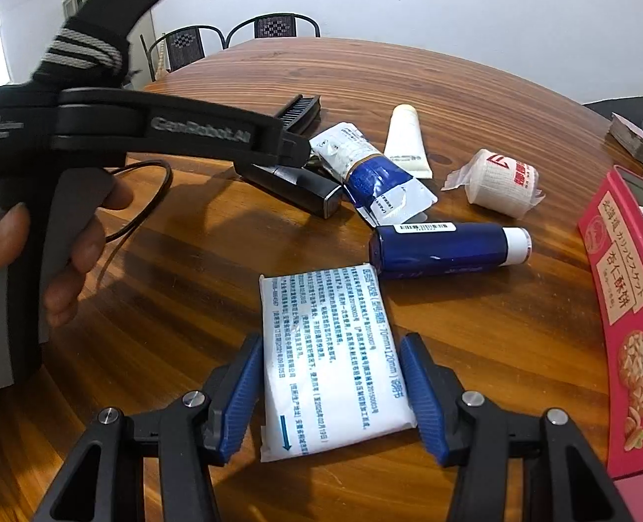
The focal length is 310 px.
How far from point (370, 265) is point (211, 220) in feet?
0.344

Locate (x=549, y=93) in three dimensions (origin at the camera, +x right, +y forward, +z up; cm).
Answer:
(47.2, 43.0, 35.5)

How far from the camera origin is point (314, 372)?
0.349 ft

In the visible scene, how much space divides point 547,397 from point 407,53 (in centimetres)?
63.1

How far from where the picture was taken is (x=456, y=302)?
0.140 meters

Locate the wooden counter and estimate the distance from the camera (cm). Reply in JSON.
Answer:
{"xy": [487, 88], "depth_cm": 37.6}

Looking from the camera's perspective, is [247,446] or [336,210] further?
[336,210]

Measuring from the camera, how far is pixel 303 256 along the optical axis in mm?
161

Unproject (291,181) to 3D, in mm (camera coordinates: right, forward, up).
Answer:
(-18, 176, 47)

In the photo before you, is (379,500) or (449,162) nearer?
(379,500)

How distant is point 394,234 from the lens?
13.3 cm

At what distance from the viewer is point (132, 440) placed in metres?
0.062

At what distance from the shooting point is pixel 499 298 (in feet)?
0.460

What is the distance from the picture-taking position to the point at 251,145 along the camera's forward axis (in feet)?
0.342

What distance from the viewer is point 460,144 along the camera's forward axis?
9.49 inches

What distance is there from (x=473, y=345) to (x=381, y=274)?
0.182 ft

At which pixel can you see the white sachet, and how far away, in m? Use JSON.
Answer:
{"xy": [334, 365], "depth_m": 0.108}

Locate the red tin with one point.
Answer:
[636,320]

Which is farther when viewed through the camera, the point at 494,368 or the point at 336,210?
the point at 336,210

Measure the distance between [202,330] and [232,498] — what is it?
0.256 ft
